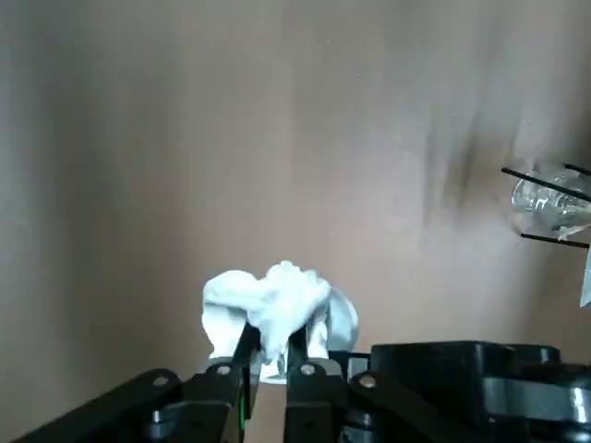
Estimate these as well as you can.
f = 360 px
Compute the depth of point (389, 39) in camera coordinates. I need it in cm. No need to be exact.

35 cm

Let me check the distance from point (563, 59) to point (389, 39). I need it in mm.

235 mm

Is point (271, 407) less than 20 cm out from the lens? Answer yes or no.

no

